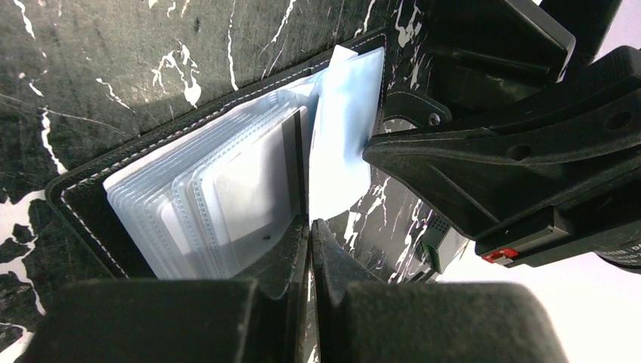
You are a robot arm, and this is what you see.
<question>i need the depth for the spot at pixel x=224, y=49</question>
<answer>Close to 10.9 cm.</answer>
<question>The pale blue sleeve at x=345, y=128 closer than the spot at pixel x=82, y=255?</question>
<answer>no</answer>
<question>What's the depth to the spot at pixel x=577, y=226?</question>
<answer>Its depth is about 14.4 cm.</answer>
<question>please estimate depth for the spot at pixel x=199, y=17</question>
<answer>Its depth is about 9.8 cm.</answer>
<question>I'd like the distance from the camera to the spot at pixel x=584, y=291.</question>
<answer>About 62.9 cm from the camera.</answer>
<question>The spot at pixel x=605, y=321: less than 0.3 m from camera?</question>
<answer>no</answer>
